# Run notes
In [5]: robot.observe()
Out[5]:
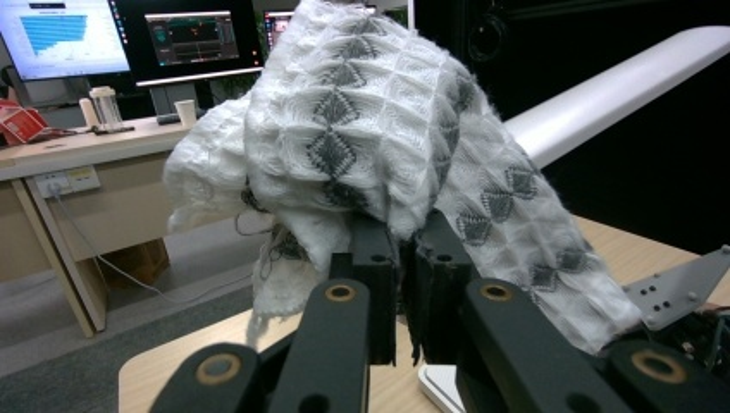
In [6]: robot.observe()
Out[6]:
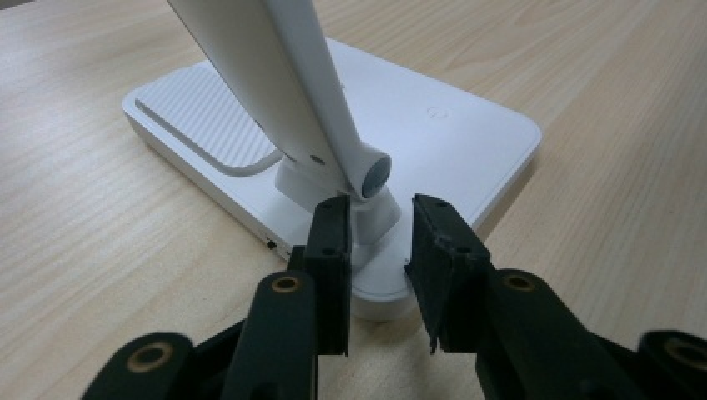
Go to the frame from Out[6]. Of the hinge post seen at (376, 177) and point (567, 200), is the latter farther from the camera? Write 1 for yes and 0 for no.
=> 1
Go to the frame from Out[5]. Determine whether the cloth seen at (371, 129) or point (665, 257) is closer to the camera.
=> cloth seen at (371, 129)
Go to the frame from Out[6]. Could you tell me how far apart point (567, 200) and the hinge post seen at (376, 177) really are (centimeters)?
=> 10
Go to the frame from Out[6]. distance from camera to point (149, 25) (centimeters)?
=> 28
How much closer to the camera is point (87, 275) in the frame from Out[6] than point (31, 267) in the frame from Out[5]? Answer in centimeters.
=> 120
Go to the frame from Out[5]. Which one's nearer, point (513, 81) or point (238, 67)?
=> point (513, 81)
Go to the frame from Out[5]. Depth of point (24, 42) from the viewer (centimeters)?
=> 349
